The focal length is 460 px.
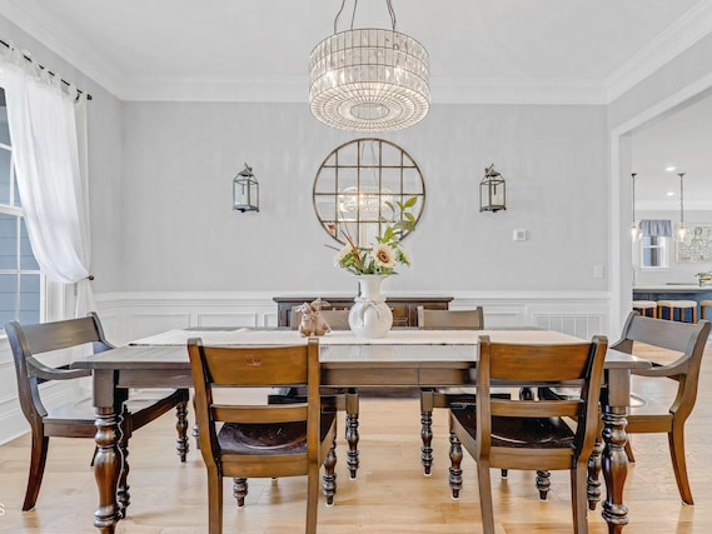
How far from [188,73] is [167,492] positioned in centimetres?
329

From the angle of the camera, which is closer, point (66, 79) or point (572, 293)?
point (66, 79)

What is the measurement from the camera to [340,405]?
2.18 meters

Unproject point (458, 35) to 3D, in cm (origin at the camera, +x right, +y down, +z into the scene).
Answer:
(74, -166, 327)

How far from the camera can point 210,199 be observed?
4.14 meters

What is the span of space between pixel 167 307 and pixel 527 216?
3.33 metres

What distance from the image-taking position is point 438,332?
7.99ft

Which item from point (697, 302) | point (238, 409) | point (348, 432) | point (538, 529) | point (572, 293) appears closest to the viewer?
point (238, 409)

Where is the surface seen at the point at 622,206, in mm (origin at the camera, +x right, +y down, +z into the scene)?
(2335, -526, 3970)

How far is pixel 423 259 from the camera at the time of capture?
4122mm

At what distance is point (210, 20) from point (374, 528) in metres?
3.18

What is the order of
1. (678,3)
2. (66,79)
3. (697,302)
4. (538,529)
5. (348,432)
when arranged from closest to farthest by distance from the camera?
1. (538,529)
2. (348,432)
3. (678,3)
4. (66,79)
5. (697,302)

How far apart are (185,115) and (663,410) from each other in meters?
4.11

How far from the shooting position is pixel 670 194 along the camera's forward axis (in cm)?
948

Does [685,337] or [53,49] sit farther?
[53,49]

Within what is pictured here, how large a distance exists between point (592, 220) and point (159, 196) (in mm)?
3906

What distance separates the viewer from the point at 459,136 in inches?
162

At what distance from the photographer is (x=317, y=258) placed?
13.5ft

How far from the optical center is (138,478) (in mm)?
2345

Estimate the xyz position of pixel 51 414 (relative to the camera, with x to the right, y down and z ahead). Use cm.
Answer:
(-132, 64, 202)

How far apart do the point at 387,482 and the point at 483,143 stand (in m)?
3.03

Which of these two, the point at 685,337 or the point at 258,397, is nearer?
the point at 685,337

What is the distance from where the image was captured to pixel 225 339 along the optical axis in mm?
2211
